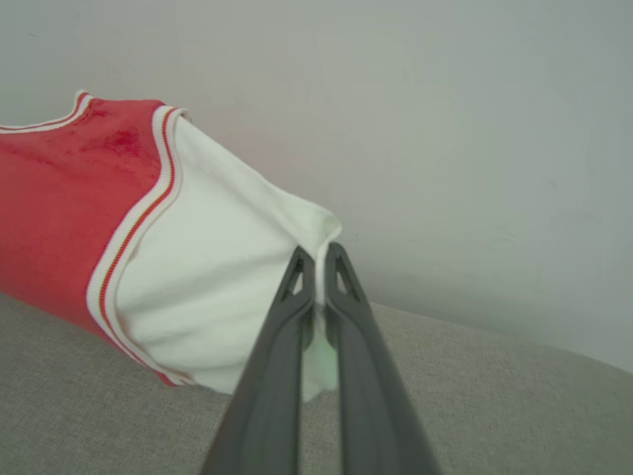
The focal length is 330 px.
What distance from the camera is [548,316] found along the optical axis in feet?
1.469

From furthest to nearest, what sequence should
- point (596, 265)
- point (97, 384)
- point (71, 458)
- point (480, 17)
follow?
point (596, 265) → point (480, 17) → point (97, 384) → point (71, 458)

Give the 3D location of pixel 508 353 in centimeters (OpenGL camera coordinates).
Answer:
(17.8, -10.8, -29.7)

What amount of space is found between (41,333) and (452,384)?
1.081ft

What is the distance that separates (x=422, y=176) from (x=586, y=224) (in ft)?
0.630

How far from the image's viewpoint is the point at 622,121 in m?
0.283

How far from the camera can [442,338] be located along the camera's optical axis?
11.71 inches

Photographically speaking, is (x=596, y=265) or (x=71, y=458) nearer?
(x=71, y=458)

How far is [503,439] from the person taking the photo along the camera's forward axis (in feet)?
0.759

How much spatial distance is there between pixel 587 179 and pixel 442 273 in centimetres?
19.0

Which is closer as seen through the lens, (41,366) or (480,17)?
(41,366)

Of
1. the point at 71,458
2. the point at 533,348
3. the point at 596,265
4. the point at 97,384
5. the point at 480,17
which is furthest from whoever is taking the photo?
the point at 596,265

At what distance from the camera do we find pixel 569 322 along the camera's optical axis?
44.8cm

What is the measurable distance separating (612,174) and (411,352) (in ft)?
0.892

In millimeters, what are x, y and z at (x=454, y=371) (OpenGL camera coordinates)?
(116, -113, -270)

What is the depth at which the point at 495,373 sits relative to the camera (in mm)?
275

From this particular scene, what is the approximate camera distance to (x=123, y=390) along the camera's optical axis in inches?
8.69

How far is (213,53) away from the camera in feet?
1.023

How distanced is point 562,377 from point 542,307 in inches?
7.26

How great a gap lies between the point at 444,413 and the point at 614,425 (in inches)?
6.05

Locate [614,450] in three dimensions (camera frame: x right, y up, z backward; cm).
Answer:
(23.1, -16.5, -23.6)

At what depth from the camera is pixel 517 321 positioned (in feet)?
1.531

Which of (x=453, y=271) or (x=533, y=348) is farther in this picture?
(x=453, y=271)
